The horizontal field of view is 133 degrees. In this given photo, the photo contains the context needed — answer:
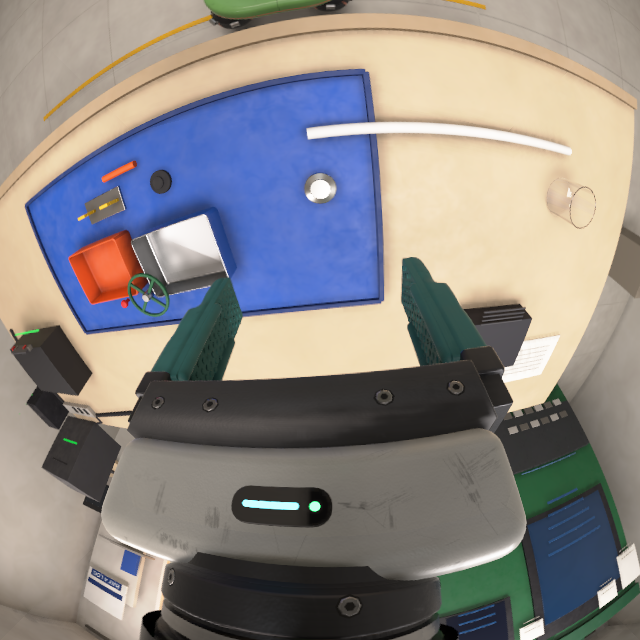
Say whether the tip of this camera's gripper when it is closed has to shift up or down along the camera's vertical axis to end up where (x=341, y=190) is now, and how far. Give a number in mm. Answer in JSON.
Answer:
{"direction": "up", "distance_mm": 225}

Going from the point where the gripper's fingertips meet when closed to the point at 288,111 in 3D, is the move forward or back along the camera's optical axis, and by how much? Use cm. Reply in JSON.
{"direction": "forward", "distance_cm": 23.4}

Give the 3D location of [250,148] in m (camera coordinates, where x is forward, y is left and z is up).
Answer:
(0.428, 0.127, 0.315)

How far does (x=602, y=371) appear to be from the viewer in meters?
1.788

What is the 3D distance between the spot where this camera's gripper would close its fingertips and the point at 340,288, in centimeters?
46.0

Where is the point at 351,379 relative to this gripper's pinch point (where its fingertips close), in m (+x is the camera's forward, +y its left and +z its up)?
(-0.086, -0.009, -0.032)

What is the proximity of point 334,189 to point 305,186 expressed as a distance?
5.3 centimetres

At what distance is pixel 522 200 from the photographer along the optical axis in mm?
466

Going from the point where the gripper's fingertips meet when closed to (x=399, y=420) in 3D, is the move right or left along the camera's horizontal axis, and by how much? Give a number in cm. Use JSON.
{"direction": "right", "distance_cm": 1.9}

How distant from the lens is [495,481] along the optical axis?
0.038 m

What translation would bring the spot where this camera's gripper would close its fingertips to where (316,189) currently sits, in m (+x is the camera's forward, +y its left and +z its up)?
(0.309, 0.005, 0.218)

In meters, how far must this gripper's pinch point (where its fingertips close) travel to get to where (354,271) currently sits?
0.444

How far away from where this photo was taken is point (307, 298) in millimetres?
625

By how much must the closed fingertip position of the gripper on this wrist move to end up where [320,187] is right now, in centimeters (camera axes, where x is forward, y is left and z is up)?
(30.6, -0.3, 22.1)

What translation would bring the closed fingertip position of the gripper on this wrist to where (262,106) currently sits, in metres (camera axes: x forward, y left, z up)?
(0.227, 0.100, 0.360)

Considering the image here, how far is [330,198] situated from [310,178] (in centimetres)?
5.3

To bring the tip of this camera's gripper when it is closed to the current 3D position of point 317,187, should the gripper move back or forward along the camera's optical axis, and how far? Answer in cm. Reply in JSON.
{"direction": "forward", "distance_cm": 30.6}

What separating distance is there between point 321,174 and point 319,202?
5.4 centimetres

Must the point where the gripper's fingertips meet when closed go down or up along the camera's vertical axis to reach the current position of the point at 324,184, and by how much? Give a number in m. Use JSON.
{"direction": "up", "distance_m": 0.226}

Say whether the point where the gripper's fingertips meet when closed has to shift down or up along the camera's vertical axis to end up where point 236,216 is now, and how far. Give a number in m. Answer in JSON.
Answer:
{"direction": "up", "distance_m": 0.190}
